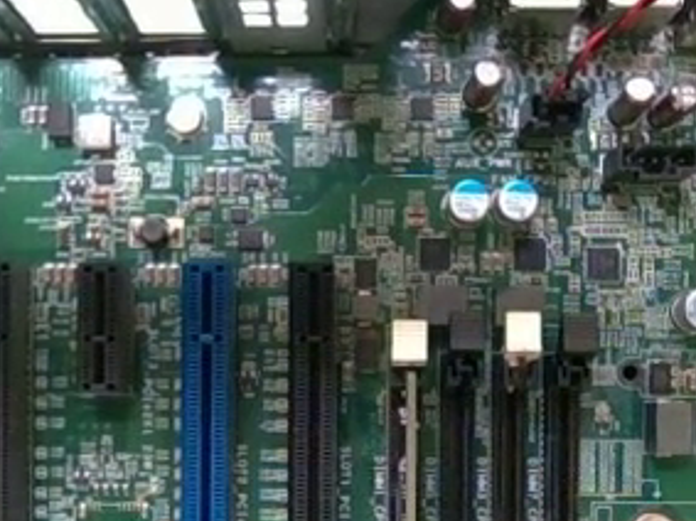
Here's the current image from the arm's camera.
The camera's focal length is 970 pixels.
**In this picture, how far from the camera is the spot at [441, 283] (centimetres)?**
That's 19.4 centimetres.

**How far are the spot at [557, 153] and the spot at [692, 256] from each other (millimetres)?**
About 34 millimetres apart.

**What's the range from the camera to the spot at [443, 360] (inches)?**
7.3 inches or so.

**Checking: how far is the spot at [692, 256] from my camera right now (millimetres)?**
196 millimetres or so.

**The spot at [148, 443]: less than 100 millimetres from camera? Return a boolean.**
false

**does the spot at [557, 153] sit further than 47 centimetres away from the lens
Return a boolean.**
false

